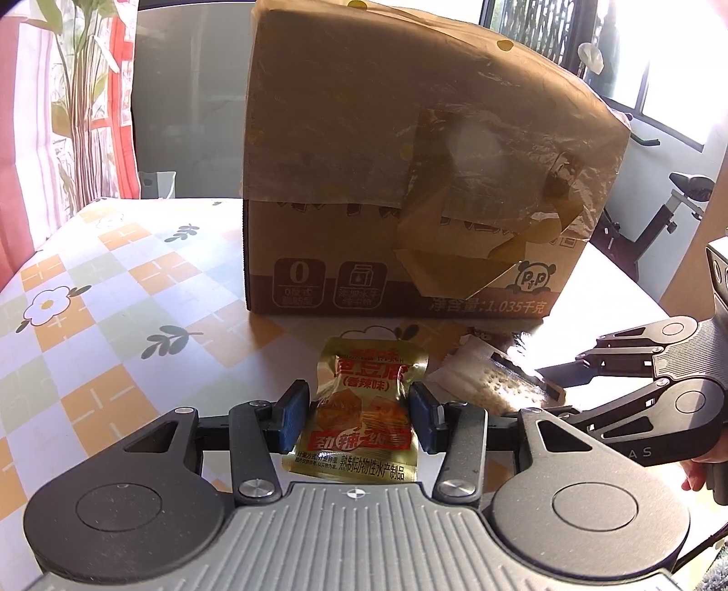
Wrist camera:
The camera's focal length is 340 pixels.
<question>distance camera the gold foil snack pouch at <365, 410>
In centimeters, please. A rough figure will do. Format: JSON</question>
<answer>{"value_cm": 14}</answer>
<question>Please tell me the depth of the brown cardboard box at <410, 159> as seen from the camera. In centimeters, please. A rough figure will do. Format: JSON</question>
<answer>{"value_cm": 19}</answer>
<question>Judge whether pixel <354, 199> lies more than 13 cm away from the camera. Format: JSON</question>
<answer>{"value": true}</answer>
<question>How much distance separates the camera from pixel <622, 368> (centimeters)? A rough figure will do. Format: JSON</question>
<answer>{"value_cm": 18}</answer>
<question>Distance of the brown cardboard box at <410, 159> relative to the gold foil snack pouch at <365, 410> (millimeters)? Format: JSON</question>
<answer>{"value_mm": 147}</answer>
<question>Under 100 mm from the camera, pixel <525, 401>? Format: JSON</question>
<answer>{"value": false}</answer>
